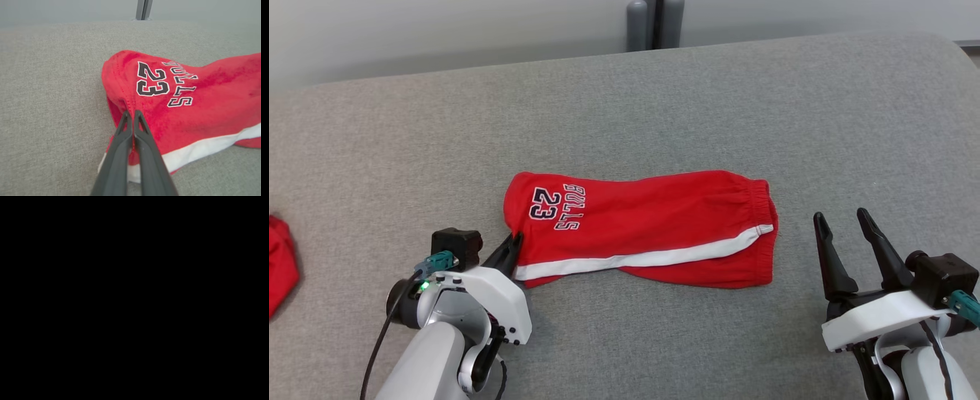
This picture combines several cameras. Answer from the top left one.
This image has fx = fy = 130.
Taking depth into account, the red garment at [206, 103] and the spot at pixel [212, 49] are 0.18 m apart.
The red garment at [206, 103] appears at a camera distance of 0.13 m.
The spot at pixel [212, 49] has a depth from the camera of 0.26 m.
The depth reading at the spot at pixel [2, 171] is 0.11 m.
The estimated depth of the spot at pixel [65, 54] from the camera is 0.20 m.
